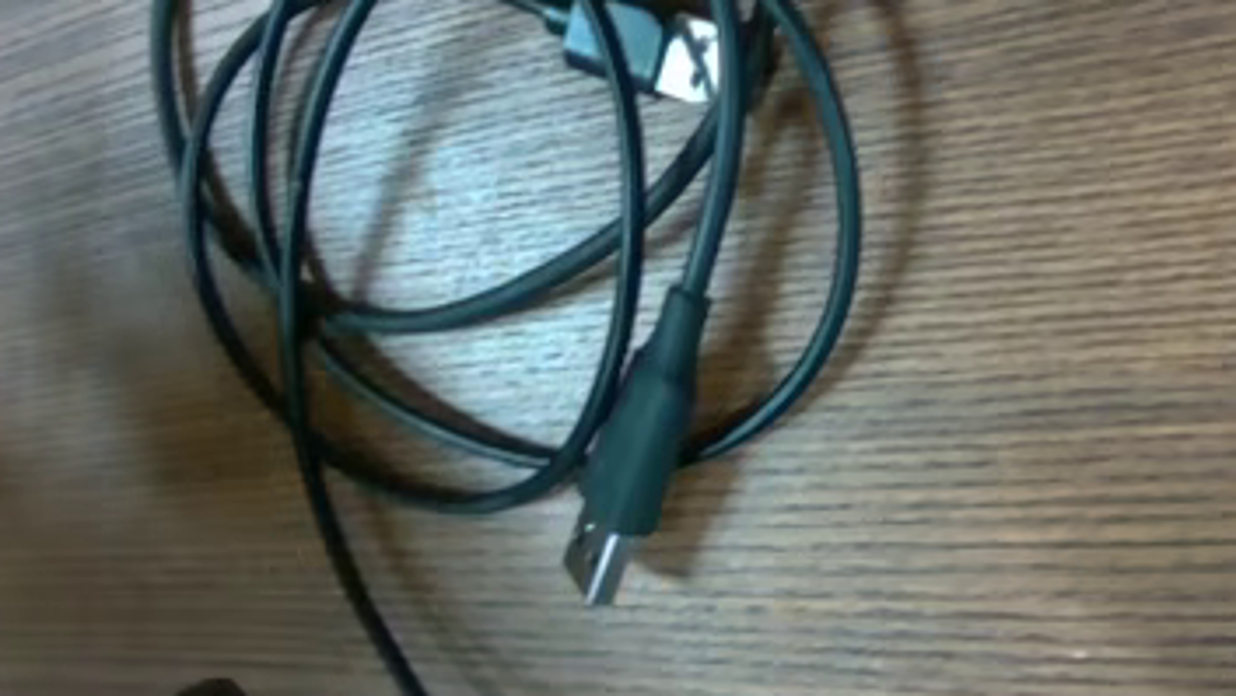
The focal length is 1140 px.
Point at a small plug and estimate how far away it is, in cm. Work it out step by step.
Location: (646, 431)
Edges: (587, 598), (688, 297)
Apparent size = sqrt((688 - 587)^2 + (598 - 297)^2) = 317 px
Physical size: about 4.8 cm
Depth = focal length * physical size / apparent size = 1140 * 4.8 / 317 = 17.3 cm
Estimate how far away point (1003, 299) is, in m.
0.158
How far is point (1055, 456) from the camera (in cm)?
15.6
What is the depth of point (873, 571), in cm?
16.7
